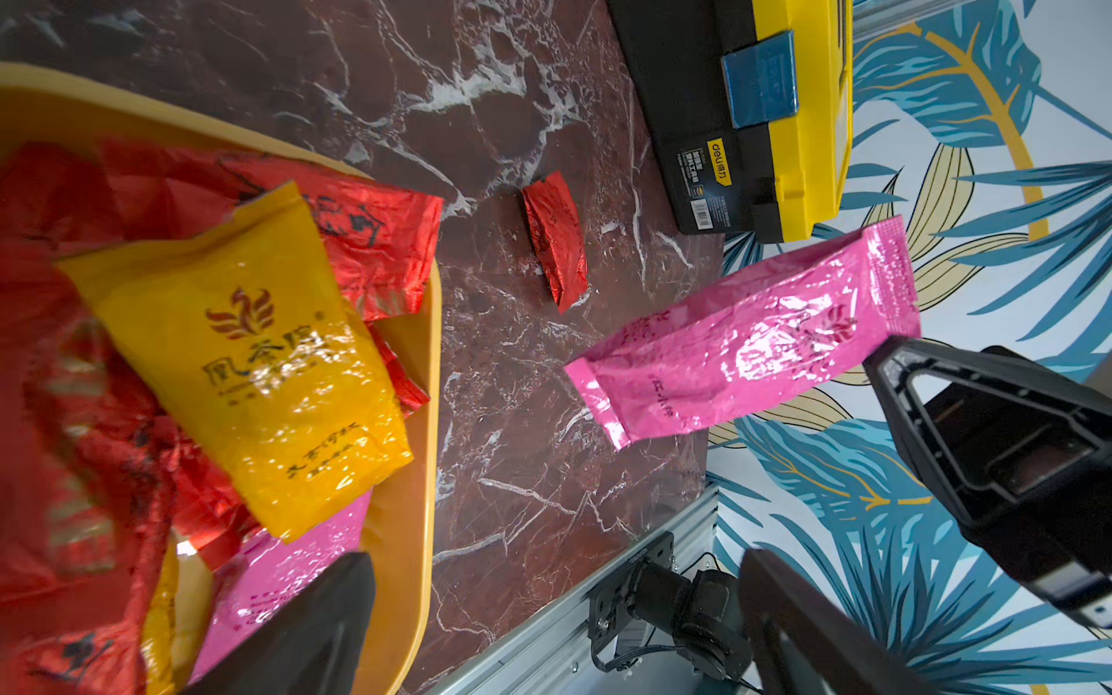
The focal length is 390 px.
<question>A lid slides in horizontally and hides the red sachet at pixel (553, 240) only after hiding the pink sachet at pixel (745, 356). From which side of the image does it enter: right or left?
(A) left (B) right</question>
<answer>(B)</answer>
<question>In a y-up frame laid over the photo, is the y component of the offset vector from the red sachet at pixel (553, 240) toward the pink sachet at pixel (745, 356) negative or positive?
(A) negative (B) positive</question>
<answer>(A)</answer>
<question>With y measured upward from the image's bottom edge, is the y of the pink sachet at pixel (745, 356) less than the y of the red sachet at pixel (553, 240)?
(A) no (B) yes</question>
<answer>(B)</answer>
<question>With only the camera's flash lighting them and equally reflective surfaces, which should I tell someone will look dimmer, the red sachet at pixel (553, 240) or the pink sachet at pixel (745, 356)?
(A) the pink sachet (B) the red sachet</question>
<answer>(B)</answer>
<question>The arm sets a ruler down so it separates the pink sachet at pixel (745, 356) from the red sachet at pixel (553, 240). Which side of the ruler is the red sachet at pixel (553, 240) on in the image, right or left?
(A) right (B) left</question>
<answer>(B)</answer>
